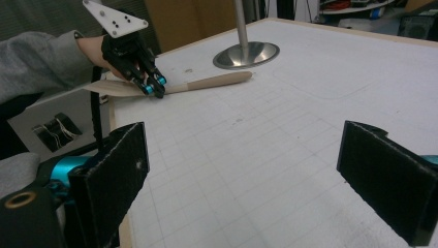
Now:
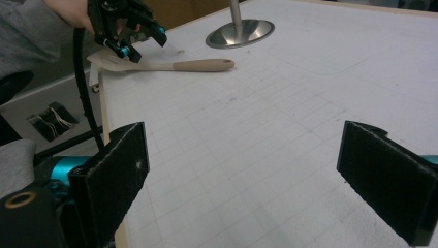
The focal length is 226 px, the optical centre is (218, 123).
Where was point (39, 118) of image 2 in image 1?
[44, 128]
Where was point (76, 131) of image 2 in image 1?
[80, 142]
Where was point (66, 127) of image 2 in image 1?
[70, 138]
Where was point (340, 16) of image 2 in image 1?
[343, 41]
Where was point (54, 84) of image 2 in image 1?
[61, 95]
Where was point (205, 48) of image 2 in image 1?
[212, 68]
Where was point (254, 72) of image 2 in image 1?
[260, 94]
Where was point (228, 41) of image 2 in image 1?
[235, 62]
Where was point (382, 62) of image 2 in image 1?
[384, 88]
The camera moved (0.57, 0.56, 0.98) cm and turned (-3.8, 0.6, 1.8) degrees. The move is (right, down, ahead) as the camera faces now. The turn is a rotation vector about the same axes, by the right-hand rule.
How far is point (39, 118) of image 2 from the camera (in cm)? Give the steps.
Same point in image 1: (44, 128)
Lens distortion: small
With the camera's turn undone = (44, 128) rotated by (3.8, -0.6, -1.8) degrees = (40, 119)
Parallax in x = 40 - 39 = 1 px, too small to triangulate
Estimated depth ≈ 172.5 cm
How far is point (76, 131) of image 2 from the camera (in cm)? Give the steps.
Same point in image 1: (80, 142)
Lens distortion: small
With the camera's turn undone = (80, 142) rotated by (3.8, -0.6, -1.8) degrees = (78, 131)
Parallax in x = 78 - 76 = 2 px, too small to triangulate
Estimated depth ≈ 172.5 cm
